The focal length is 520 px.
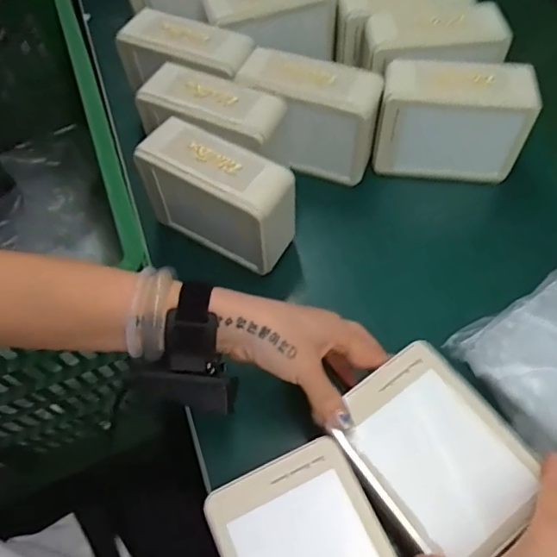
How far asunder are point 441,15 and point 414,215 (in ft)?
0.651

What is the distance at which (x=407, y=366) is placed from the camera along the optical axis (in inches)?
15.78

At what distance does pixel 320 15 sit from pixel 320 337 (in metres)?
0.358

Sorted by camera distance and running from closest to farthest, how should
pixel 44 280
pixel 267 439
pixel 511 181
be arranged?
pixel 44 280, pixel 267 439, pixel 511 181

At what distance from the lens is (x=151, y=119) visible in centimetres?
49.3

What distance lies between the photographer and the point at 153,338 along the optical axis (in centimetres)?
36.3

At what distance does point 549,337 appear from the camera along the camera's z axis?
0.400 meters

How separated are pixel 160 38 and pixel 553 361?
46.9 cm

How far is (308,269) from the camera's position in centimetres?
52.8

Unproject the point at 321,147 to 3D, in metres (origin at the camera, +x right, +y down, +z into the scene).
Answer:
(0.041, -0.126, 0.500)

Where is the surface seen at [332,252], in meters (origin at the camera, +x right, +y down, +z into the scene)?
(0.055, -0.027, 0.535)

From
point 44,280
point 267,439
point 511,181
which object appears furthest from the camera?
point 511,181

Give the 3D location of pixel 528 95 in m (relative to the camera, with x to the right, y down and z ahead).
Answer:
(0.224, -0.164, 0.464)

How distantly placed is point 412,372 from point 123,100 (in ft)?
1.811

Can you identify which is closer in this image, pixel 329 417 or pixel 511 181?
pixel 329 417

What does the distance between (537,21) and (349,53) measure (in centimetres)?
27.4

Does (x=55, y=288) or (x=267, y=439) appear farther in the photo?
(x=267, y=439)

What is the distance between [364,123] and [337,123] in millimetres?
27

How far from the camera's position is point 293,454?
1.231 ft

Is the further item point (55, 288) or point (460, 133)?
point (460, 133)

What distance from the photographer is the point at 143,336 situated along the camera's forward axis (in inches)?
14.22

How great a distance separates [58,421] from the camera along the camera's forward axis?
662 millimetres

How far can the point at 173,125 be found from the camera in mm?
472
